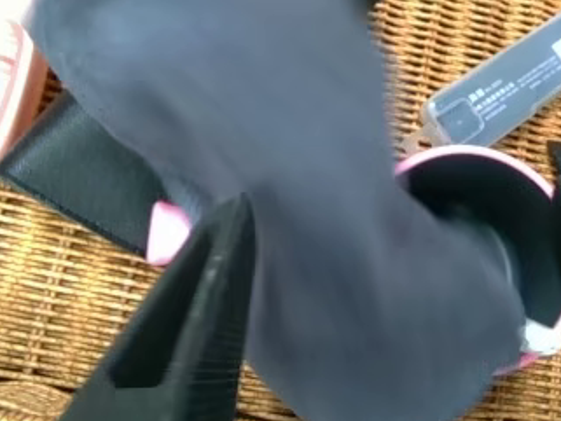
The range from the camera to the flat dark case seen at (70, 175) is 9 inches.
Between the spot at pixel (214, 247) and the spot at pixel (86, 220), the distance is 5 inches.
From the camera, the spot at pixel (439, 0) is more distant than the spot at pixel (214, 247) by 7 inches.
The z-distance from the camera to the spot at pixel (86, 220) is 9 inches.
Comparing the spot at pixel (304, 327) with the spot at pixel (154, 213), the object at greater depth is the spot at pixel (154, 213).
The estimated depth of the spot at pixel (23, 351) from the camera is 10 inches.
